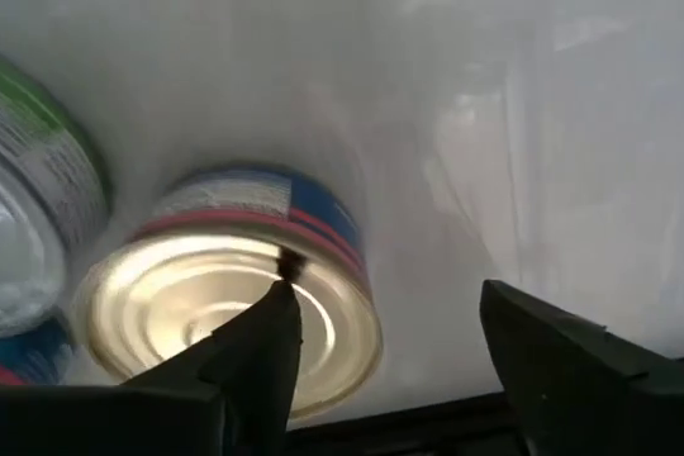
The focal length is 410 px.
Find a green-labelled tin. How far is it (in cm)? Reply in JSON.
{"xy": [10, 215], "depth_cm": 11.1}
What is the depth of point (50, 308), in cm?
12.9
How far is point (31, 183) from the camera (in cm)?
11.1
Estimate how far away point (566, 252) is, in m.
0.163
